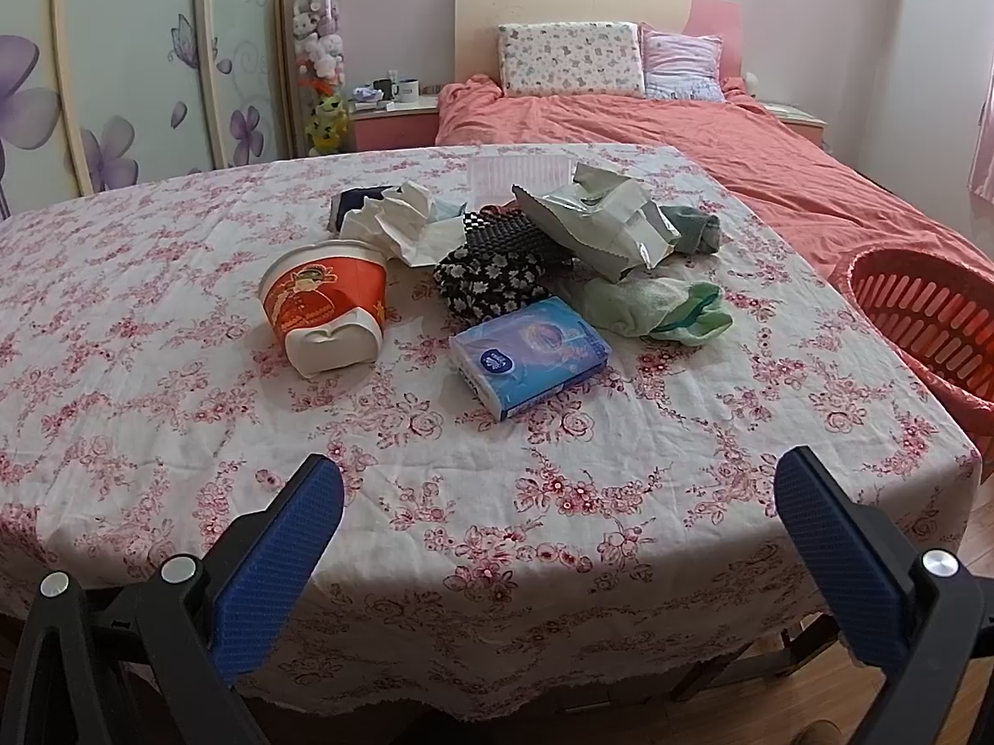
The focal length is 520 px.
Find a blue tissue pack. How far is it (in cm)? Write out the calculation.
Location: (518, 358)
Edge pixels: (469, 383), (587, 323)
Size in the image = √((587 - 469)² + (383 - 323)²) = 132 px
Real size ≈ 7.5 cm
Distance = focal length × real size / size in the image = 520 × 7.5 / 132 = 29.5 cm
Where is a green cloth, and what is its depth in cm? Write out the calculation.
Location: (669, 309)
Edge pixels: (577, 297), (732, 318)
Size in the image = √((732 - 577)² + (318 - 297)²) = 156 px
Real size ≈ 10.0 cm
Distance = focal length × real size / size in the image = 520 × 10.0 / 156 = 33.3 cm
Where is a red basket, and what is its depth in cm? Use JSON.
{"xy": [987, 358], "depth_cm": 45.1}
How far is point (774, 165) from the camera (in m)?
1.605
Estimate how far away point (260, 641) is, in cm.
6.6
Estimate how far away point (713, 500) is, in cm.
22.4
